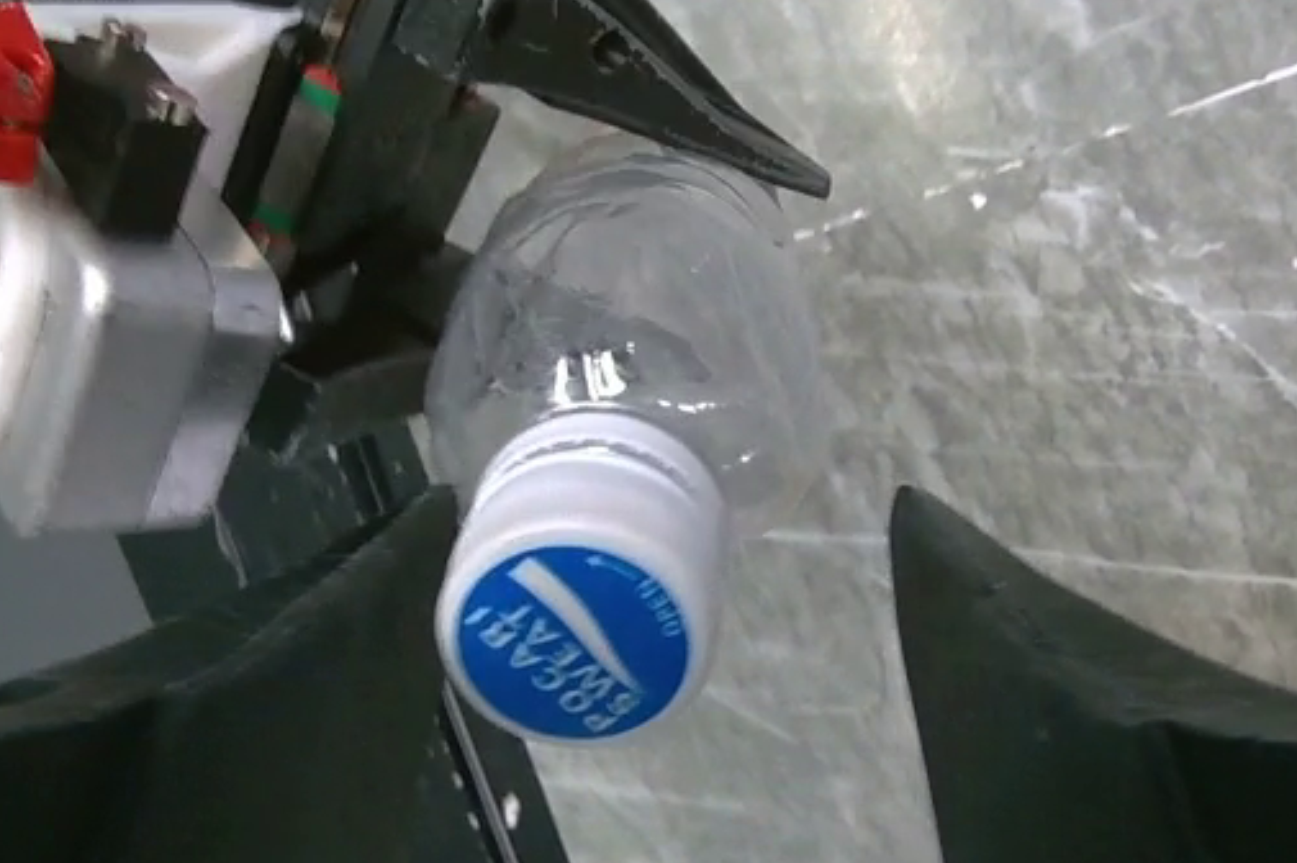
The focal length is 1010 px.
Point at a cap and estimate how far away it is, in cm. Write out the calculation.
Location: (584, 579)
Edge pixels: (550, 741), (622, 415)
Size in the image = √((622 - 550)² + (741 - 415)²) = 334 px
True size ≈ 3.7 cm
Distance = focal length × true size / size in the image = 1010 × 3.7 / 334 = 11.2 cm
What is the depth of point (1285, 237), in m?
0.379
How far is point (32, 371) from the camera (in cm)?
12.1
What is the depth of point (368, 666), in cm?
10.8
